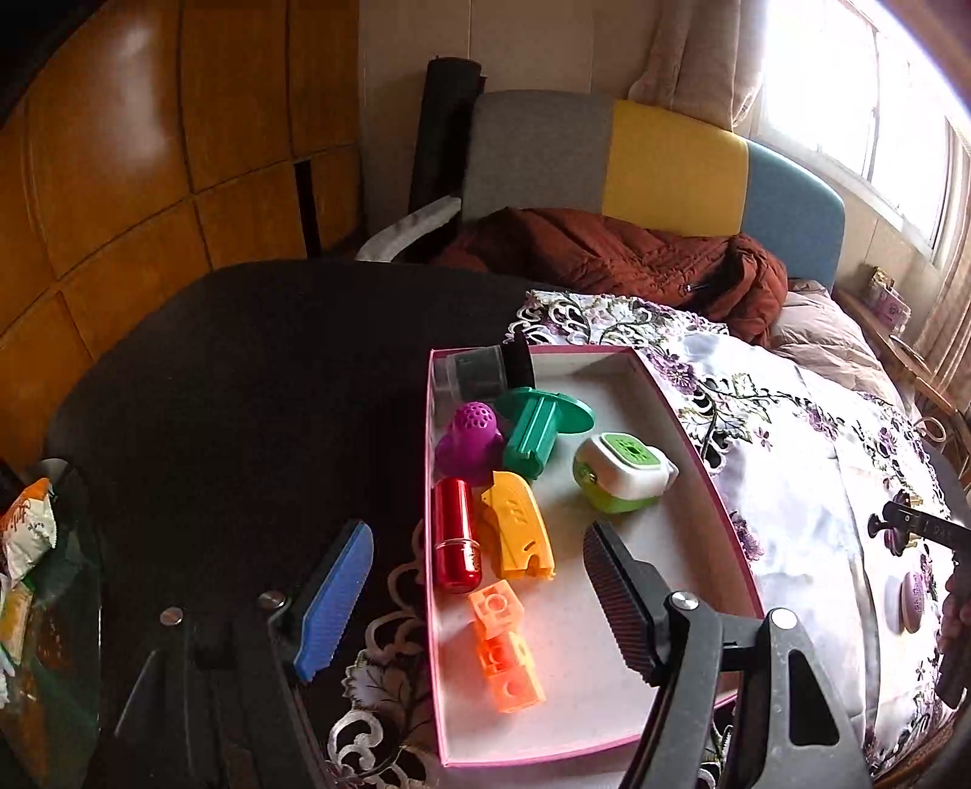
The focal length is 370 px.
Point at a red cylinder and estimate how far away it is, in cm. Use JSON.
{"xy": [456, 560], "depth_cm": 19.2}
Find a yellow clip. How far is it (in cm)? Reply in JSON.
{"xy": [514, 516], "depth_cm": 21.0}
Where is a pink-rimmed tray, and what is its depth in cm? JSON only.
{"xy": [598, 705], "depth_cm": 15.0}
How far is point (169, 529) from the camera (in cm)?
21.6
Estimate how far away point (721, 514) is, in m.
0.204
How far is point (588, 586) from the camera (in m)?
0.202
